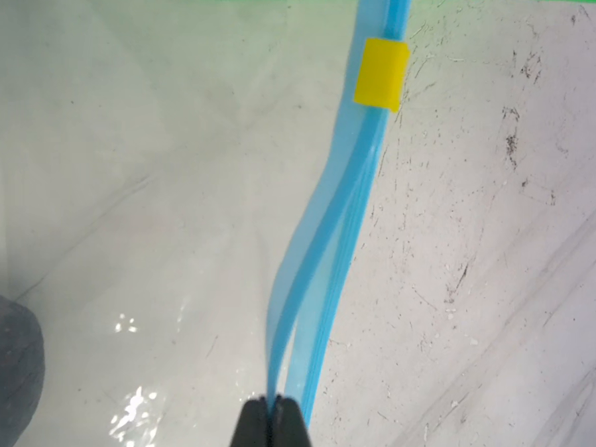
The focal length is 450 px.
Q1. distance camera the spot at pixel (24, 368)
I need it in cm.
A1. About 20.4 cm from the camera.

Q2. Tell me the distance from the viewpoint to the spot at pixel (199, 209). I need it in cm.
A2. That's 23.9 cm.

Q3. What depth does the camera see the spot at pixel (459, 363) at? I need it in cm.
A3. Estimated at 36.9 cm.

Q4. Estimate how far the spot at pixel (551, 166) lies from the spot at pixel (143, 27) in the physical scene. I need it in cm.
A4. I'd say 36.5 cm.

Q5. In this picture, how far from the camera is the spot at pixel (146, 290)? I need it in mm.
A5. The camera is 230 mm from the spot at pixel (146, 290).

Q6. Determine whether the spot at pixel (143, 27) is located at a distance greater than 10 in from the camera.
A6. no

